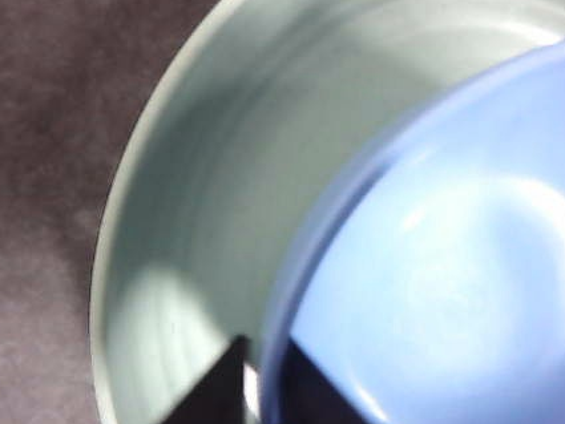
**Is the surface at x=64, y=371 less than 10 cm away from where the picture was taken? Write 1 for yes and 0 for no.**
0

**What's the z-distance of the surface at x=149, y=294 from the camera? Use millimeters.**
138 mm

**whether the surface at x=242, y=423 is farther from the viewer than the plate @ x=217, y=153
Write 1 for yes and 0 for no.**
0

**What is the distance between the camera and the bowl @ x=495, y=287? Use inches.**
6.2 in

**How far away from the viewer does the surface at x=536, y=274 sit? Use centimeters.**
15.7 cm

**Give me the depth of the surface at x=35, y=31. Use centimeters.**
13.5 cm

